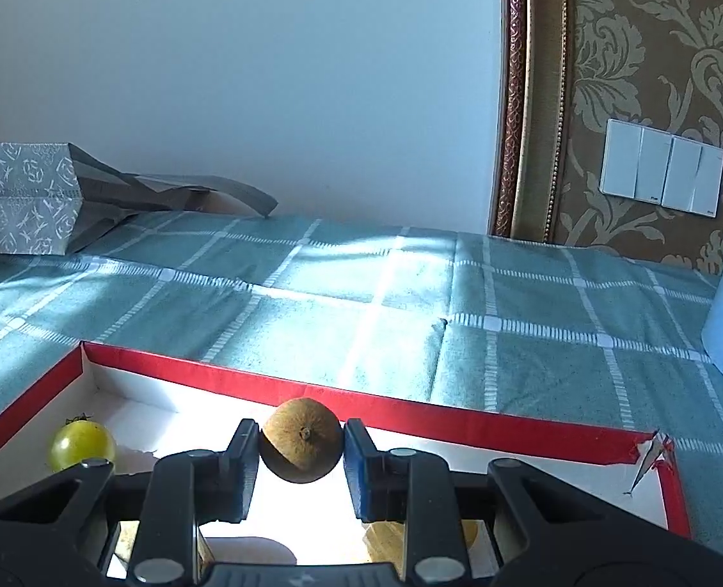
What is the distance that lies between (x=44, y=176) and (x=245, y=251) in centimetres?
22.8

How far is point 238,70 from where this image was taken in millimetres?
598

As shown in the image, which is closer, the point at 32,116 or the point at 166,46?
the point at 166,46

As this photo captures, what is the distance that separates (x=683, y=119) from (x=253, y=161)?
1.895 feet

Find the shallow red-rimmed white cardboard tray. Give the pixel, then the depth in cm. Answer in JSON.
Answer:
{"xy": [432, 412], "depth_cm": 21.0}

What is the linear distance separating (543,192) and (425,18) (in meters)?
0.254

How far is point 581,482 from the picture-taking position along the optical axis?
7.73 inches

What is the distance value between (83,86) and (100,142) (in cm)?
10.6

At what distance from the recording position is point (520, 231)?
544 millimetres

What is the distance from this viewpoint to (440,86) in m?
0.554

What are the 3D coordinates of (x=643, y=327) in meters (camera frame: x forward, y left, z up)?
(0.342, -0.232, -0.025)

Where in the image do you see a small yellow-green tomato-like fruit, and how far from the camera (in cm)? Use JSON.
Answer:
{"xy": [81, 445], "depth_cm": 17.6}

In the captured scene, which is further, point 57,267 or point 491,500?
point 57,267

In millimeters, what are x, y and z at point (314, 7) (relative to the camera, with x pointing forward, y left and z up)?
(541, 50, 373)

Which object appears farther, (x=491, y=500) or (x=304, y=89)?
(x=304, y=89)

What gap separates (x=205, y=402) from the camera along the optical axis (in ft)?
0.761

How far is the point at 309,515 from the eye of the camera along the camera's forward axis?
0.189 metres

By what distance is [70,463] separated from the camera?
6.76 inches

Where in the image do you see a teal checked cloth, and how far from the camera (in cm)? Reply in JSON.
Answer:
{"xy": [241, 306], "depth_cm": 35.1}

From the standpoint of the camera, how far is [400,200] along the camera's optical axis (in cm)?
63.5
